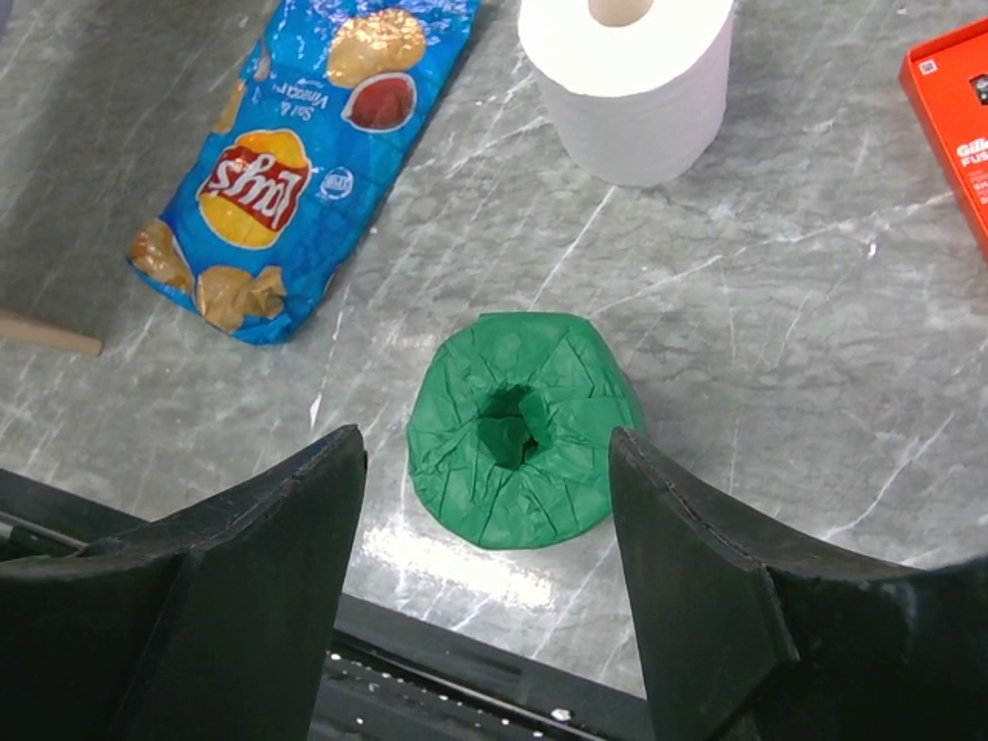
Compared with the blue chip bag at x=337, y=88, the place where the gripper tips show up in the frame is lower.
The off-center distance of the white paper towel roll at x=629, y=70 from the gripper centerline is 65 millimetres right.
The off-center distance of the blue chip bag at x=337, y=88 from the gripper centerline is 127 millimetres left.
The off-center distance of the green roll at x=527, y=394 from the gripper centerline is 14 millimetres right.
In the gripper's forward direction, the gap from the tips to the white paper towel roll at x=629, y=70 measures 227 millimetres.
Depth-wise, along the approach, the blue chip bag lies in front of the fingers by 375 millimetres.
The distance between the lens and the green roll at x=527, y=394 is 282 millimetres.
